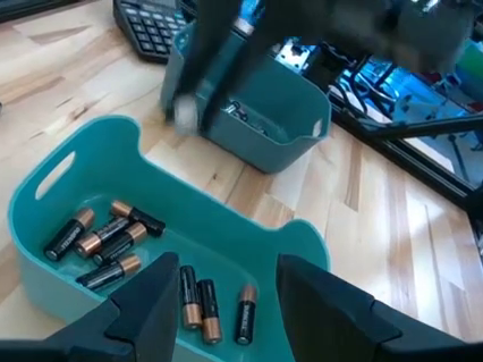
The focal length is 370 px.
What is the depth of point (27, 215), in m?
0.221
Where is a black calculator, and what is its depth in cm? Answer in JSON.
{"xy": [151, 22], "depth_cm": 52.6}
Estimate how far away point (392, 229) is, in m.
0.503
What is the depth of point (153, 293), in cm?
7.7
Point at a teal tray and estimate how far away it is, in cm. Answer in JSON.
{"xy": [231, 249], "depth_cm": 32.6}
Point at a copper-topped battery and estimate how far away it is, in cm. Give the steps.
Pixel: (123, 210)
Opposite edges: (113, 204), (162, 231)
Span in the image = √((162 − 113)² + (231 − 204)²) = 56 px
Actual span ≈ 4.7 cm
Distance from the camera = focal length × actual span ÷ span in the image = 370 × 4.7 ÷ 56 = 31.1 cm
